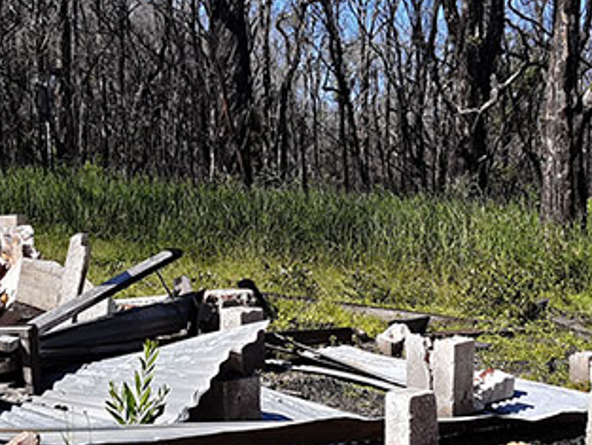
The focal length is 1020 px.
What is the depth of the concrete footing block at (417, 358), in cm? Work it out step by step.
Opposite edges: (417, 334), (417, 390)
Real span ≈ 32.5 cm
Span in the image = 390 - 334 = 56 px
Depth = focal length * real span / span in the image = 1020 * 32.5 / 56 = 592.0 cm
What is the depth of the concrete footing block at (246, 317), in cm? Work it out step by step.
Opposite edges: (219, 323), (267, 318)
Real span ≈ 30.7 cm
Span in the image = sqrt((267 - 219)^2 + (323 - 318)^2) = 48 px
Depth = focal length * real span / span in the image = 1020 * 30.7 / 48 = 652.4 cm
